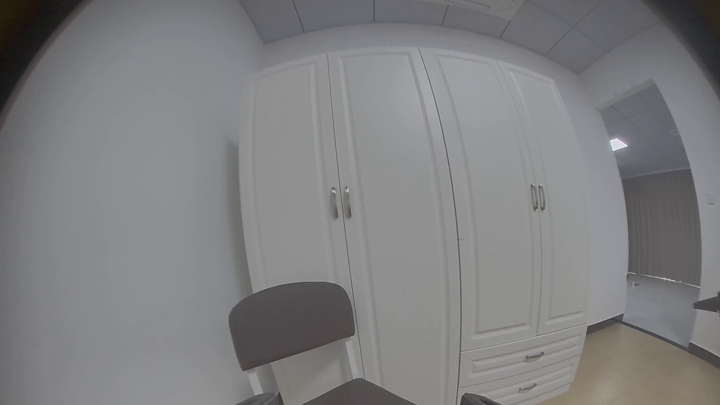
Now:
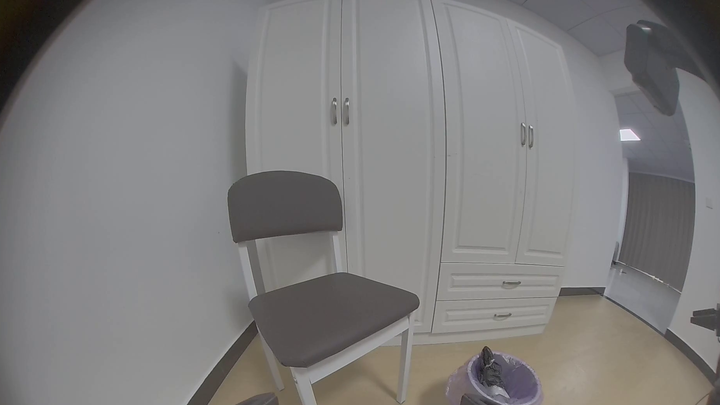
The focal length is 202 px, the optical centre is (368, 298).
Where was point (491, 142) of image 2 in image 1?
[503, 215]
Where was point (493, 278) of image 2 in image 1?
[516, 355]
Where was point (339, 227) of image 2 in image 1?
[352, 333]
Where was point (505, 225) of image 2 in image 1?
[524, 300]
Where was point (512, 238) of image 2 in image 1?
[533, 311]
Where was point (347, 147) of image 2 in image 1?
[353, 244]
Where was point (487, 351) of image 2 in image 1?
out of view
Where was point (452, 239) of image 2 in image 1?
[471, 327]
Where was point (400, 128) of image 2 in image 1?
[407, 217]
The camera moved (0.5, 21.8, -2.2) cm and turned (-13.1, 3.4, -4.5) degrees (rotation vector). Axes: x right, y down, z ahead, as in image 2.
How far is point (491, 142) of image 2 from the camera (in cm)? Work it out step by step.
Match in image 1: (503, 215)
Lens distortion: too large to triangulate
Depth by eye ~ 61.7 cm
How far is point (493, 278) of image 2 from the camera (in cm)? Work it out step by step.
Match in image 1: (516, 355)
Lens distortion: too large to triangulate
Depth by eye ~ 86.8 cm
